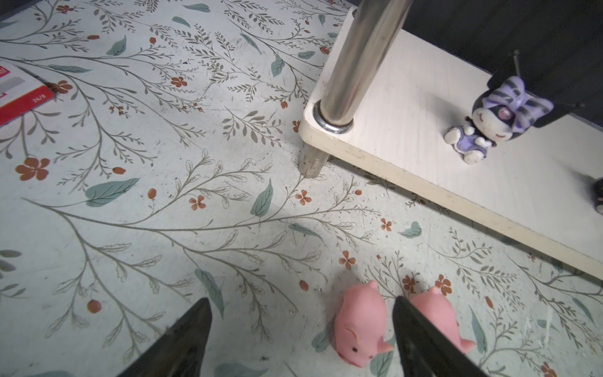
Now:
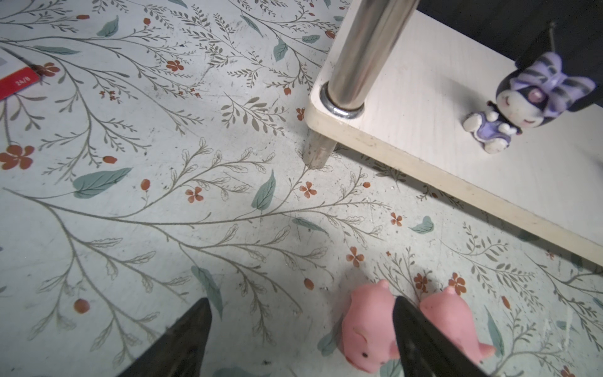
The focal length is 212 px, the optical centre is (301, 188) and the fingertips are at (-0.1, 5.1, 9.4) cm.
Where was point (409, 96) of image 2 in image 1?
[395, 112]
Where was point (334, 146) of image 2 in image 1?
[327, 157]
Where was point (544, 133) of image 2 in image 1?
[521, 144]
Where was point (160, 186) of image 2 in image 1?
[166, 195]
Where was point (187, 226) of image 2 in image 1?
[190, 232]
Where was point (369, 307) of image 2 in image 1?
[359, 305]
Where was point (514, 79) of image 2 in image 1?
[486, 99]
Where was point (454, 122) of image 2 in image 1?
[436, 135]
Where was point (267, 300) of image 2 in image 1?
[265, 300]
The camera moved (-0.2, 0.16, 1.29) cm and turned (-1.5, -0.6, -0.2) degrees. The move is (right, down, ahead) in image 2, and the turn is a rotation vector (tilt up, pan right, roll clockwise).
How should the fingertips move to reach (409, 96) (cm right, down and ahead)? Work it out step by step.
Match in image 1: (395, 112)
Lens distortion: small
Corrected for the turn = (395, 112) rotated by (1.5, 0.6, 0.2) degrees = (399, 106)
Shift in x = 399 − 409 = -10 px
Pixels from centre = 399 − 301 = 98 px
Depth = (focal length × move right − pixels from centre × move ahead) / shift = (212 × (-0.2) − 98 × 1.29) / (-10) = (-42.4 − 126.42) / (-10) = -168.82 / (-10) = 16.9 cm
Right of the camera ≈ 8.7 cm
Down from the camera ≈ -6.8 cm
From the fingertips = (right, down, depth) − fingertips = (8.7, -6.8, 16.9) − (-0.1, 5.1, 9.4) = (8.8, -11.9, 7.5) cm
Between the fingers? no
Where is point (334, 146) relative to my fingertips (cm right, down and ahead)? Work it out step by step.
Match in image 1: (327, 157)
Lens distortion: small
Corrected for the turn = (327, 157) rotated by (1.5, 0.6, 0.2) degrees = (329, 151)
Shift in x = 329 − 334 = -5 px, too small to triangulate
Estimated depth ≈ 16.5 cm
Right of the camera ≈ 2.5 cm
Down from the camera ≈ -3.0 cm
From the fingertips = (right, down, depth) − fingertips = (2.5, -3.0, 16.5) − (-0.1, 5.1, 9.4) = (2.6, -8.1, 7.1) cm
Between the fingers? no
